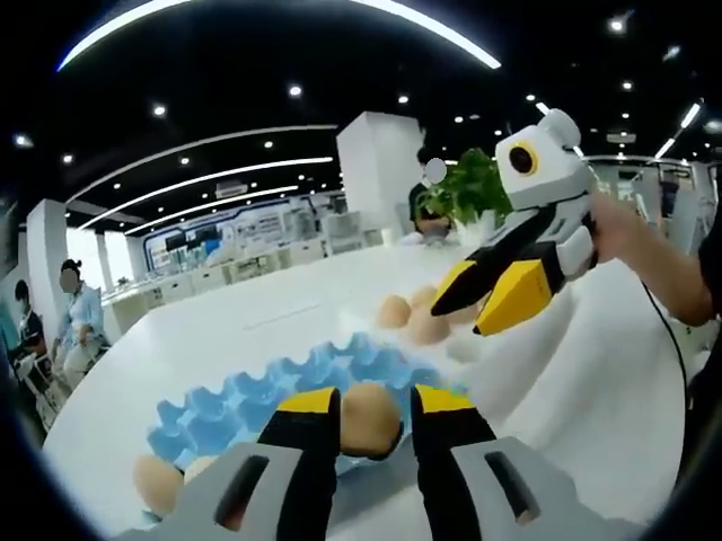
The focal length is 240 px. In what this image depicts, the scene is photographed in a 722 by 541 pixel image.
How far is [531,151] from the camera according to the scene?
0.135m

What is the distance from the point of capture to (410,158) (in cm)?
347.2

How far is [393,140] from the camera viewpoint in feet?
10.840

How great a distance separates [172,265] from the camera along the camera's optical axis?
4104mm

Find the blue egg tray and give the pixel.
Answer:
[283,393]

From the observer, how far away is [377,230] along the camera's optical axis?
10.894 ft

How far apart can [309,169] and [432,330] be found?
19.407 feet

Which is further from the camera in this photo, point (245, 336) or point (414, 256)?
point (414, 256)

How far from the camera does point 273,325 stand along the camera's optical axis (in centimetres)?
39.8

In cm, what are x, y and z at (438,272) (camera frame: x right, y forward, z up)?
(16.3, 55.7, 1.0)

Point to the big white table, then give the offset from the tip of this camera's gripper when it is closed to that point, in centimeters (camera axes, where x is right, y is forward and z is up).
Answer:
[283, 304], offset (-18.9, 38.2, -1.3)

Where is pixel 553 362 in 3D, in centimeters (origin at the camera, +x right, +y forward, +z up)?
(17.7, 17.1, -8.3)

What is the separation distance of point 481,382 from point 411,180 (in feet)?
12.312

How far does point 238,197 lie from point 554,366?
20.250 feet

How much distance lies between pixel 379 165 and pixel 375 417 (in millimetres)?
3563

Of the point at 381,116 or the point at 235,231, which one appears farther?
the point at 235,231

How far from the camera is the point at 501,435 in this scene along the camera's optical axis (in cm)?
12.0

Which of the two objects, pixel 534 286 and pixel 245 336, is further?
pixel 245 336

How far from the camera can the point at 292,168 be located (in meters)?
5.178
